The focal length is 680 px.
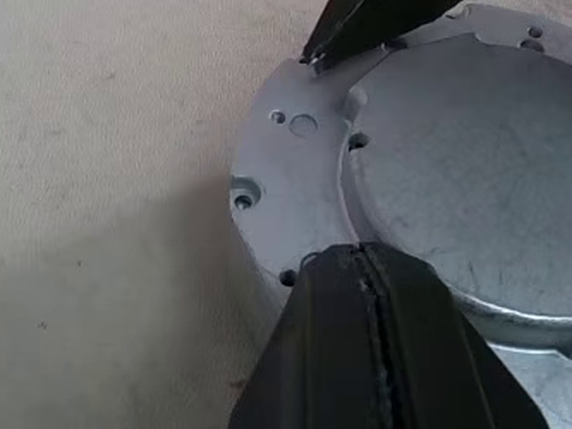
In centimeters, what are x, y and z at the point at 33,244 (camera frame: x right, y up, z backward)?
(-5.1, -0.6, -13.5)

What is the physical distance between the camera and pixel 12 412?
4.61 inches

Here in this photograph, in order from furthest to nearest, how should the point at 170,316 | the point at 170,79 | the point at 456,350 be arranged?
the point at 170,79
the point at 170,316
the point at 456,350

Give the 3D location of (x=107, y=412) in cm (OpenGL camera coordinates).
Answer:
(-3.2, -3.5, -11.9)

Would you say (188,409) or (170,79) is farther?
(170,79)

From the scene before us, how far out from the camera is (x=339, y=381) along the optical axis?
0.064m

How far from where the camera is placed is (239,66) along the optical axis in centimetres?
17.1

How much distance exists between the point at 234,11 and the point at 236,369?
0.102 metres

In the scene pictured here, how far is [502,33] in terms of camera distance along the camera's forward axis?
0.447ft

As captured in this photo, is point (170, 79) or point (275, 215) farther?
point (170, 79)

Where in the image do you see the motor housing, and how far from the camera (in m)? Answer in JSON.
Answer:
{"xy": [504, 237], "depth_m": 0.104}

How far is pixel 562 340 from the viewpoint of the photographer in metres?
0.099

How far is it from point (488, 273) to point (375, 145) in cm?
2.8

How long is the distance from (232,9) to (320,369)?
138mm

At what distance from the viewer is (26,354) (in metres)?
0.123

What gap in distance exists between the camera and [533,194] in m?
0.109

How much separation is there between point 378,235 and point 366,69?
42 millimetres

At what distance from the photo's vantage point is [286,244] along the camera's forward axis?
110 millimetres
